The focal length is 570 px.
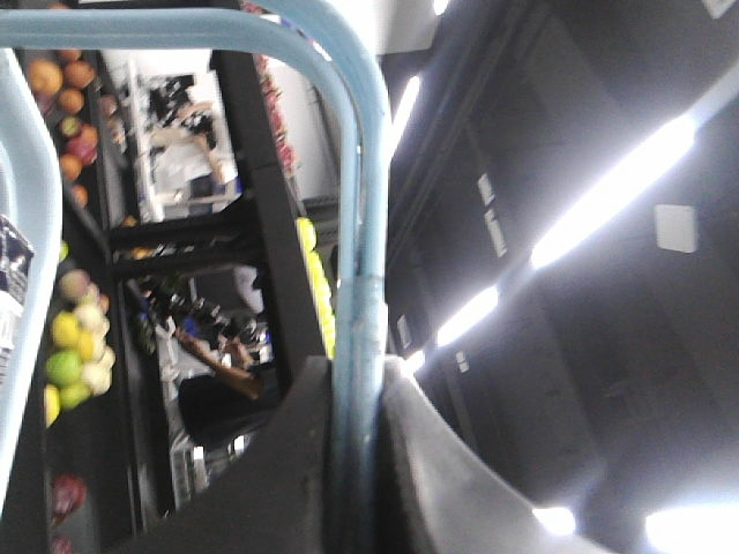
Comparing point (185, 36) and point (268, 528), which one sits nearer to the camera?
point (268, 528)

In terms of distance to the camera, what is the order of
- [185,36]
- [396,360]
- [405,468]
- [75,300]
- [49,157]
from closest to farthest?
[405,468]
[396,360]
[185,36]
[49,157]
[75,300]

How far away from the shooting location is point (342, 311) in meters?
0.107

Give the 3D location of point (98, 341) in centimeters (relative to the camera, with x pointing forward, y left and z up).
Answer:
(156.6, 70.2, -24.4)

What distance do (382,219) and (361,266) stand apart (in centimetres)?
1.2

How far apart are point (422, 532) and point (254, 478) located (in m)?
0.022

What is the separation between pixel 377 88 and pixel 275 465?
2.96 inches

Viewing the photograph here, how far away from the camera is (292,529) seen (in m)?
0.062

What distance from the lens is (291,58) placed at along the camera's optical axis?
0.129 m

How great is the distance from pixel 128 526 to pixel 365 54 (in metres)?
1.798

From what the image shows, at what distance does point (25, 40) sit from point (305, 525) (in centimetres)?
14.0

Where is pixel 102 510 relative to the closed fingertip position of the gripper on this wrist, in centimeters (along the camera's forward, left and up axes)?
(140.0, 67.1, -65.5)

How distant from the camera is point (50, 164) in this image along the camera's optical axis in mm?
250

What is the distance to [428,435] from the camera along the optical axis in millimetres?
86

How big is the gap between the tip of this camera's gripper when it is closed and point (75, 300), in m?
1.588

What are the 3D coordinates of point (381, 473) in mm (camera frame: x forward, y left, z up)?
(109, -5, -42)

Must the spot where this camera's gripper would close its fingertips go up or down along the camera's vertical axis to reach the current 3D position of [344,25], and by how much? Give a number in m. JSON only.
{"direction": "up", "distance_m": 0.075}

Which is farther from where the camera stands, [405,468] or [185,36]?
[185,36]

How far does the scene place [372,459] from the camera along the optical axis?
101 mm

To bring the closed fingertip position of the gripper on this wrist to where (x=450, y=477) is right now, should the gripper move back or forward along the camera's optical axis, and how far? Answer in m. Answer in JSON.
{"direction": "back", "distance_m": 0.045}

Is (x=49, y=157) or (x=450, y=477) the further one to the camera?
(x=49, y=157)

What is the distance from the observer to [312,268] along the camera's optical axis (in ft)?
5.294

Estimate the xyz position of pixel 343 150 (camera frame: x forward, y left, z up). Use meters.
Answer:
(0.117, 0.003, 0.021)

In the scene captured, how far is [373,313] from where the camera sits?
110 mm

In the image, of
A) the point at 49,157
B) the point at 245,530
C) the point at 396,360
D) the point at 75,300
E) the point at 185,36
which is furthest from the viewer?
the point at 75,300

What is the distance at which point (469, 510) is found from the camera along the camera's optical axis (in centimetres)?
6.8
